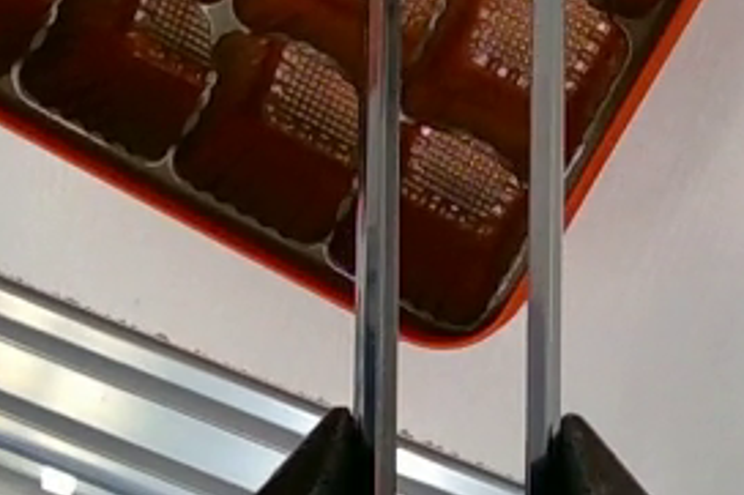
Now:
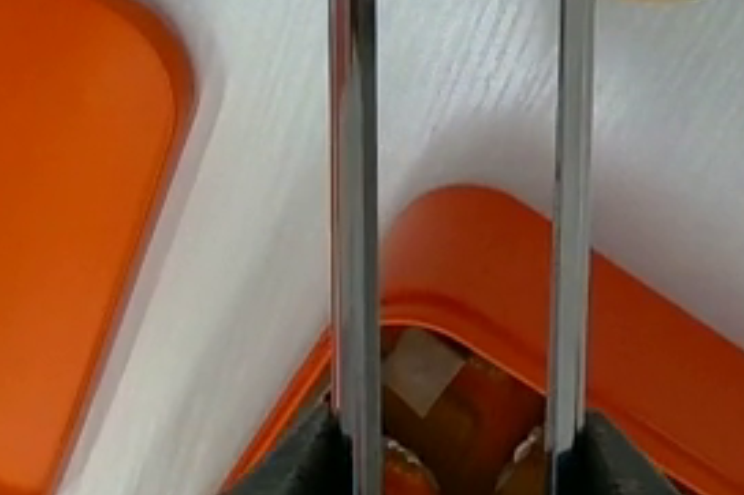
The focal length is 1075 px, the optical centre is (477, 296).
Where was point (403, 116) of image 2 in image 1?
out of view
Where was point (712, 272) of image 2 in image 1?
out of view
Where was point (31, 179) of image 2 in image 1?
out of view
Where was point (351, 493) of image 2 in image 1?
on the gripper
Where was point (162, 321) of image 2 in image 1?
out of view
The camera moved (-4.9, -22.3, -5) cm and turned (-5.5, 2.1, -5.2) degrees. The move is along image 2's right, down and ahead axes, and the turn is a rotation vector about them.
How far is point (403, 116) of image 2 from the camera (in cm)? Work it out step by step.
Match in image 1: out of view, so can't triangulate
Depth by eye ≈ 24.5 cm
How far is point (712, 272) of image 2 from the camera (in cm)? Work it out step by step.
Match in image 1: out of view, so can't triangulate
Depth by eye ≈ 24.8 cm
